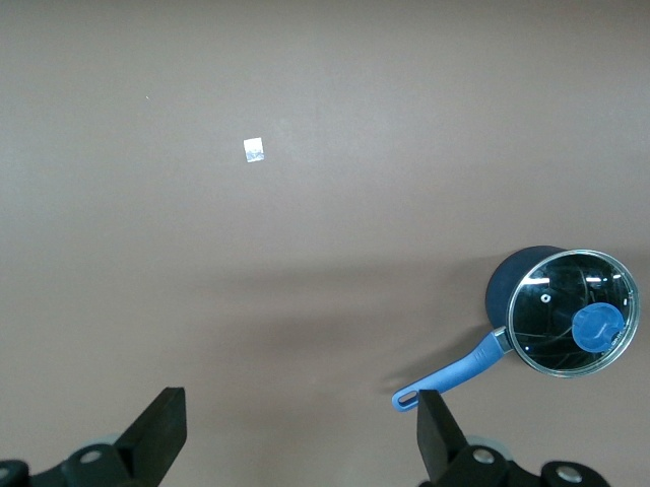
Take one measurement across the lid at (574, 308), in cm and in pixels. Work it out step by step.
Physical span ≈ 16.8 cm
Opposite edges: (574, 251), (574, 375)
Span in the image = 375 − 251 = 124 px
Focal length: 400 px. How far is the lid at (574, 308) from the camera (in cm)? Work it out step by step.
Distance from the camera = focal length × physical span ÷ span in the image = 400 × 16.8 ÷ 124 = 54.2 cm
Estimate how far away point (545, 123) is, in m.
0.547
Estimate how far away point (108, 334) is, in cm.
58.3
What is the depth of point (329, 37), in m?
0.527
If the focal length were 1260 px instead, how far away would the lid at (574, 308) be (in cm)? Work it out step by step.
Distance from the camera = focal length × physical span ÷ span in the image = 1260 × 16.8 ÷ 124 = 170.7 cm
